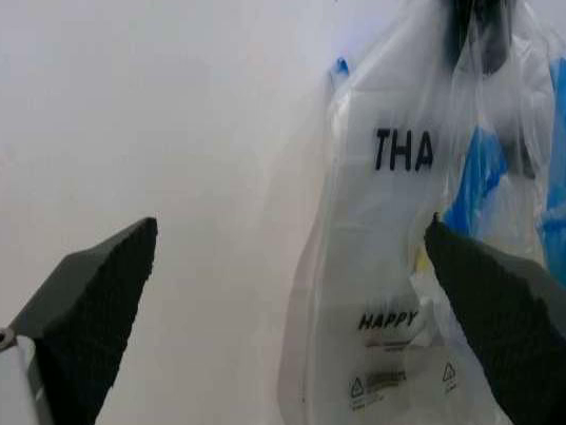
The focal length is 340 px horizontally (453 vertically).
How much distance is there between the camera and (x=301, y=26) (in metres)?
0.331

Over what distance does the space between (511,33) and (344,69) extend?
0.558 ft

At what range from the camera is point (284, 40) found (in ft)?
1.081

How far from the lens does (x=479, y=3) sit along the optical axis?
13.37 inches

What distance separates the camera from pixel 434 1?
33.7 centimetres

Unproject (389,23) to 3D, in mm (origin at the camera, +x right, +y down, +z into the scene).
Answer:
(102, -137, 342)

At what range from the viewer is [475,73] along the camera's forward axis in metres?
0.356

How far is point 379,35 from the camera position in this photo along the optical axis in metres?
0.343

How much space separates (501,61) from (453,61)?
0.050 meters

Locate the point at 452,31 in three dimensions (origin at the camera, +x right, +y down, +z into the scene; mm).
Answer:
(163, -131, 344)

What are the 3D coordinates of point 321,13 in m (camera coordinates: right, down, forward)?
(0.036, -0.142, 0.333)

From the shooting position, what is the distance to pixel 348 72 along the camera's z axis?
33.6 cm

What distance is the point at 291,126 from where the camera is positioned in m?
0.338

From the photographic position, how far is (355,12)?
340 millimetres

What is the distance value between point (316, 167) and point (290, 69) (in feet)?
0.249
